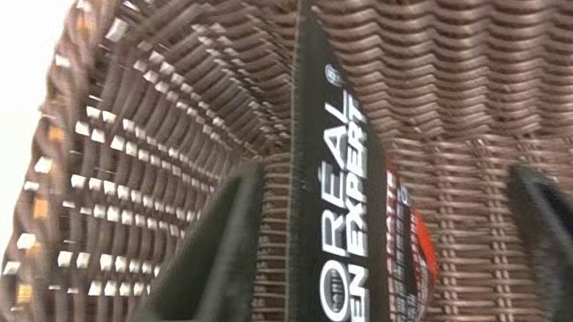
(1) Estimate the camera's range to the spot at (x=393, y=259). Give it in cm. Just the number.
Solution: 11.8
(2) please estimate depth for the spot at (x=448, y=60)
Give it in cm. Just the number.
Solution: 17.5
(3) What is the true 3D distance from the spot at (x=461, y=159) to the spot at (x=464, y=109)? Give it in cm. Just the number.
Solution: 2.5
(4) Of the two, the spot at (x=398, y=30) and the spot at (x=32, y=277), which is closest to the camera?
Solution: spot at (x=32, y=277)
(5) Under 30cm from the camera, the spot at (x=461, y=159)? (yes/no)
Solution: Yes.
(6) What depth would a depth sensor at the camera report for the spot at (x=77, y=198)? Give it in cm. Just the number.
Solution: 15.3
